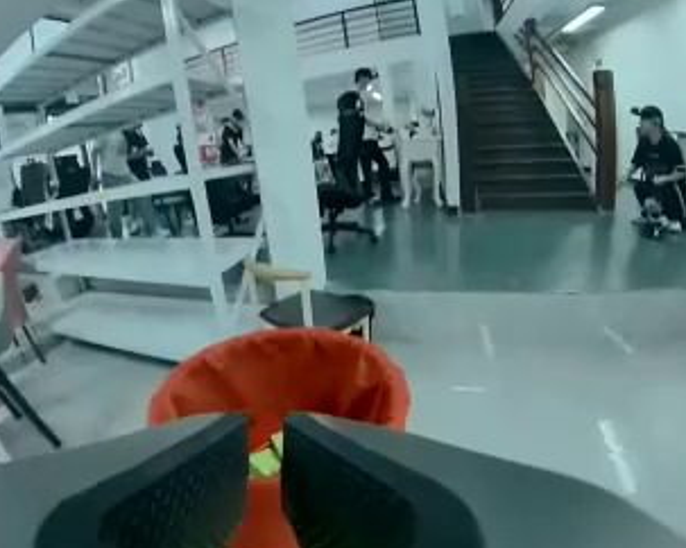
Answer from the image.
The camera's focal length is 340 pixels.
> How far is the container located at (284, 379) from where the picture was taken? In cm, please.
Its depth is about 30.5 cm.
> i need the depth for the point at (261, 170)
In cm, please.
Its depth is about 156.1 cm.
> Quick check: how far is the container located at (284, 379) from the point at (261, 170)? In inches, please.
That's roughly 56.3 in.
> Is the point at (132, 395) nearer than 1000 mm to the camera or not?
no
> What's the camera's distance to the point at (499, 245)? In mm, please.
The point at (499, 245) sits about 2230 mm away.
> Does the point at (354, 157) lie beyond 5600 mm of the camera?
no
